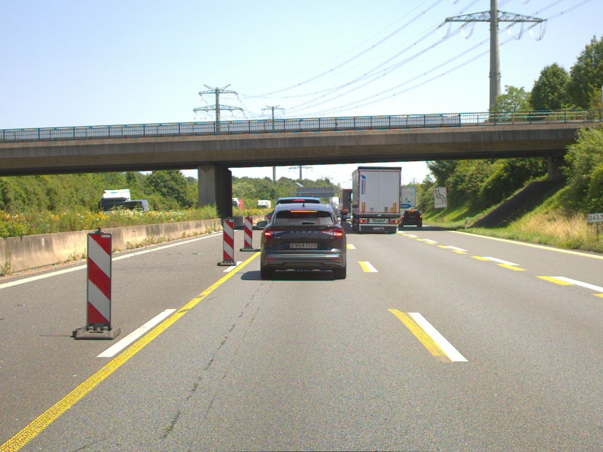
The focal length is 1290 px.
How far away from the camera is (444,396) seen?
1041 centimetres

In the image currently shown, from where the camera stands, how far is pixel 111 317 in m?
14.8

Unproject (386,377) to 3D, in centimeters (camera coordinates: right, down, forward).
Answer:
(76, 135, 1158)

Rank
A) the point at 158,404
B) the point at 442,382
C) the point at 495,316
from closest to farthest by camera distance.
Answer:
1. the point at 158,404
2. the point at 442,382
3. the point at 495,316

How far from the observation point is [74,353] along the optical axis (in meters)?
13.2

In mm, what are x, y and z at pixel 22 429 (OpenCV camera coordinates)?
(-1895, 1375, 8794)

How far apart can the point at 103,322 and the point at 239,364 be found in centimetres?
296

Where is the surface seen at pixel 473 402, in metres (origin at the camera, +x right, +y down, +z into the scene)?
(1.34, 1.37, 10.06)

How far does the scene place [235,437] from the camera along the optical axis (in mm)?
8521

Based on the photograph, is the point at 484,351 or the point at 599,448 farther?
the point at 484,351

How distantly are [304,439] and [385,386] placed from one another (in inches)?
97.9

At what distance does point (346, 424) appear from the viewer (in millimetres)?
9042

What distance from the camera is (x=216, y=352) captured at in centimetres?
1350

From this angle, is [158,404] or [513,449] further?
[158,404]

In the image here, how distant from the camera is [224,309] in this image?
1920 centimetres

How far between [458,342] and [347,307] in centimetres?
500

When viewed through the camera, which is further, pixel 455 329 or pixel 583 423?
pixel 455 329

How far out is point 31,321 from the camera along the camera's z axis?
16725 millimetres

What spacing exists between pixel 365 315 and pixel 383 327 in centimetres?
171

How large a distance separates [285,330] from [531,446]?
7.65 meters

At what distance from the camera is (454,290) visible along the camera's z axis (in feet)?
77.6

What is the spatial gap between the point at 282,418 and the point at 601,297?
560 inches

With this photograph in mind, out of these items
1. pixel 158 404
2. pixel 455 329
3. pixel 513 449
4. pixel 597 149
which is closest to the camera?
pixel 513 449
